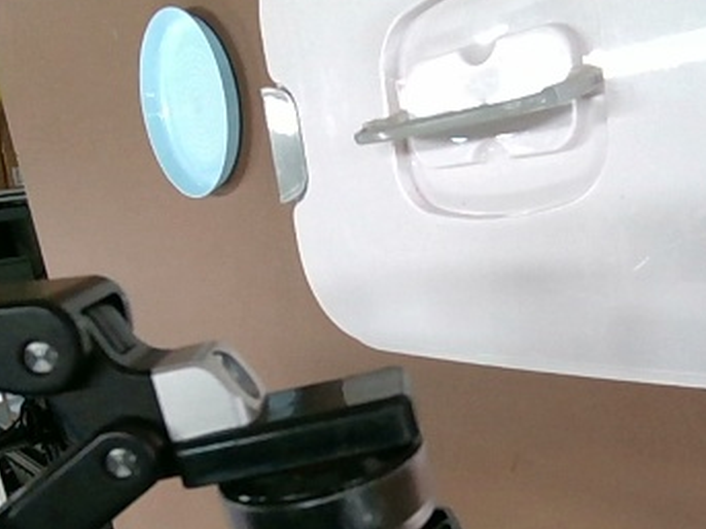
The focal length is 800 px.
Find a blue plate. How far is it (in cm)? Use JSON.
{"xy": [186, 77], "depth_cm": 80.4}
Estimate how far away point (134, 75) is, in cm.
91.3
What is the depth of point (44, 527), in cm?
13.1
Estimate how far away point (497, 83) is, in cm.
33.4
